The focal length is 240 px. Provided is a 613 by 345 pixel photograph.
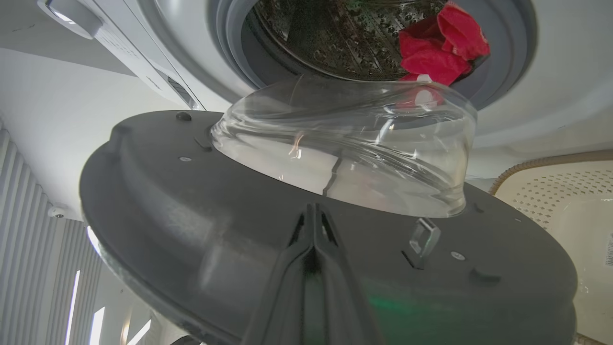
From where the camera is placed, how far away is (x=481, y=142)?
14.37 inches

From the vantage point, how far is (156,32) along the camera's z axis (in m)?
0.21

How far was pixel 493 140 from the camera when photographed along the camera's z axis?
0.35 metres

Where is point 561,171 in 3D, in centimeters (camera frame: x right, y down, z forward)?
(38.2, -3.1, 33.2)

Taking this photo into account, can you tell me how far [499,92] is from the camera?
26.1 cm

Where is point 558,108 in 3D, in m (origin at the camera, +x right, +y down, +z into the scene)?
(0.284, -0.095, 0.249)

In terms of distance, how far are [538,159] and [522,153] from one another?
0.092 ft

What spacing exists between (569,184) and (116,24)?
61.4cm

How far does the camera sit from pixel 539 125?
0.931 feet

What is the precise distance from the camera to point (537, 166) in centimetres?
35.9

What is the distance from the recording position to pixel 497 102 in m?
0.28

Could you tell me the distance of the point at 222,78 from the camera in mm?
285

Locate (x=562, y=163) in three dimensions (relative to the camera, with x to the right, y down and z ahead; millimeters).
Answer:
(380, -43, 328)

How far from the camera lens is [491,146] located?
14.36 inches

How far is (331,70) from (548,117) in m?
0.29

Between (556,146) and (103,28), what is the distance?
0.58 meters
